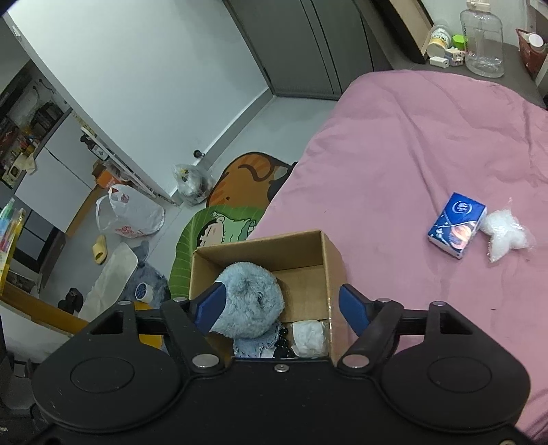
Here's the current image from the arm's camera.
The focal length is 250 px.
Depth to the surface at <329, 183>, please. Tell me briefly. Maybe 37.6 cm.
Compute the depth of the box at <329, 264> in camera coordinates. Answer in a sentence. I'd say 22.4 cm.
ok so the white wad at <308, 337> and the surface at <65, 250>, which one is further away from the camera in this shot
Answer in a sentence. The surface at <65, 250> is more distant.
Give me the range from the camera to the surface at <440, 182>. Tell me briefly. 30.1 cm, roughly.
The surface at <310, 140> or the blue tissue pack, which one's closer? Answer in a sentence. The nearer one is the blue tissue pack.
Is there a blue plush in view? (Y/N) Y
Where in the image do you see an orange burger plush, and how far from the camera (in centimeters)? The camera can't see the orange burger plush from here.
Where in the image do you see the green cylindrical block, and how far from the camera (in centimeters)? I don't see a green cylindrical block.
